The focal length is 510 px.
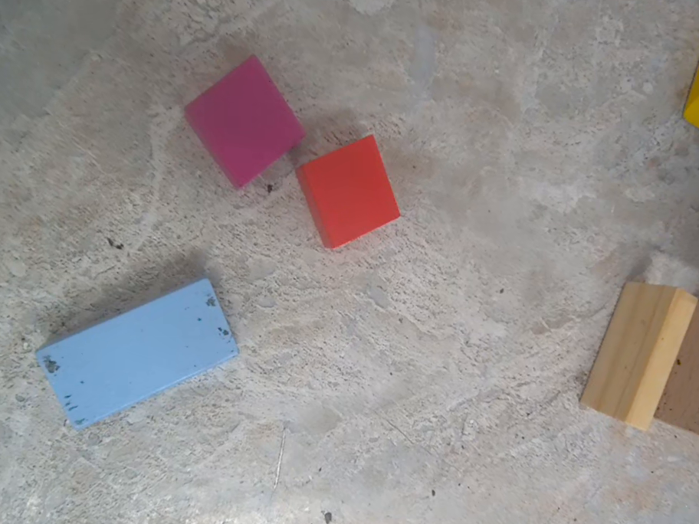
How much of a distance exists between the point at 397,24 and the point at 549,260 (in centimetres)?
11.5

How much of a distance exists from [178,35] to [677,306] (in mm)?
224

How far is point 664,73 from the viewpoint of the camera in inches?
9.84

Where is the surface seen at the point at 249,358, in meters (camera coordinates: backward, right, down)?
(-0.201, -0.040, 0.037)

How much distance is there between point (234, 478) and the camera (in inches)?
7.89

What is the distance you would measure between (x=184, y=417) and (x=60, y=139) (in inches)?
3.99

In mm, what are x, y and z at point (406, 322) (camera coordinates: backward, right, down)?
(-218, 24, 25)

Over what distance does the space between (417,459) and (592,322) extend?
10.5cm

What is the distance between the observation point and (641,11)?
24.4 centimetres

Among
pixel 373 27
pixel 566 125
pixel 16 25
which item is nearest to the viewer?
pixel 16 25

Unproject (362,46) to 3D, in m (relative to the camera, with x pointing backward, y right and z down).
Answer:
(-0.208, 0.005, -0.076)

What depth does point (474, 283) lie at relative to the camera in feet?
0.74

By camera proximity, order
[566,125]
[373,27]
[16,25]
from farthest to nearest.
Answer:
[566,125]
[373,27]
[16,25]

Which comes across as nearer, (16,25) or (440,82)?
(16,25)

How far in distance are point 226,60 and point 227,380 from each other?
4.35 inches

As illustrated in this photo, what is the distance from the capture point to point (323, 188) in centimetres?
19.0

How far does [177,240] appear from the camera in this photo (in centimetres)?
19.1

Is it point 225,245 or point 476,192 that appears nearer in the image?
point 225,245

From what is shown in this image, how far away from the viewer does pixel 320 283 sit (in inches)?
8.15

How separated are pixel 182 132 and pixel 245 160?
0.090 feet

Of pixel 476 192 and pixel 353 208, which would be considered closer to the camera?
pixel 353 208

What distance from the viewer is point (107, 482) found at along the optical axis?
0.19 meters

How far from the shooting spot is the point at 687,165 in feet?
0.84
